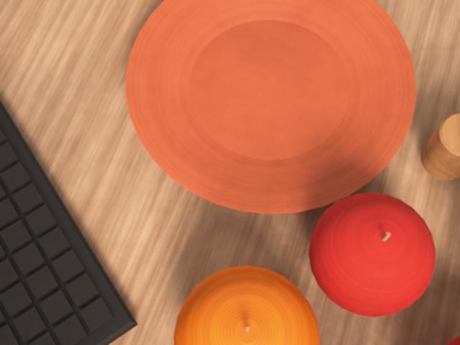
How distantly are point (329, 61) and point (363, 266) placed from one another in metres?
0.184

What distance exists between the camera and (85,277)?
374 mm

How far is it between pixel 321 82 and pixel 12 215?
243 millimetres

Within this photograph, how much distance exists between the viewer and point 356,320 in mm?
378

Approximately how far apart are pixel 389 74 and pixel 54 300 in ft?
0.932

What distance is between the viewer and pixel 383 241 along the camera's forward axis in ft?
1.067

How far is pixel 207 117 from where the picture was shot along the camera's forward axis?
42.9cm

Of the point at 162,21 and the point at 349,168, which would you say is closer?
the point at 349,168

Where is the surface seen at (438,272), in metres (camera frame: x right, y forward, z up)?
(0.141, 0.388, -0.068)

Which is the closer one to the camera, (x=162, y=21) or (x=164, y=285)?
(x=164, y=285)

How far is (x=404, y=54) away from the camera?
16.92 inches

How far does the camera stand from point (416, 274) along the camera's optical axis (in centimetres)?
32.6

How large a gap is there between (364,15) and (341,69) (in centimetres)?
4.6

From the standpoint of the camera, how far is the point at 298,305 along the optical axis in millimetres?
318

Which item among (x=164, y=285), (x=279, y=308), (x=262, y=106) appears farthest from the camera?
(x=262, y=106)

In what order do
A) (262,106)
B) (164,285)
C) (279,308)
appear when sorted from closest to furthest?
(279,308) < (164,285) < (262,106)

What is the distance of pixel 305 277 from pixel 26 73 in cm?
26.3

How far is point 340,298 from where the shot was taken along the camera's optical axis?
1.115ft

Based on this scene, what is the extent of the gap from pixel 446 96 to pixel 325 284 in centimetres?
19.0

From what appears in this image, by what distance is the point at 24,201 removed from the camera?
15.48 inches

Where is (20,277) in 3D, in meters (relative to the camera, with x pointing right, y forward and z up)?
(-0.137, 0.377, -0.068)

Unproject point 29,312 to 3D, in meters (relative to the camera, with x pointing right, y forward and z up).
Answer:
(-0.128, 0.366, -0.089)

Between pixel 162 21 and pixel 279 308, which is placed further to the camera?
pixel 162 21
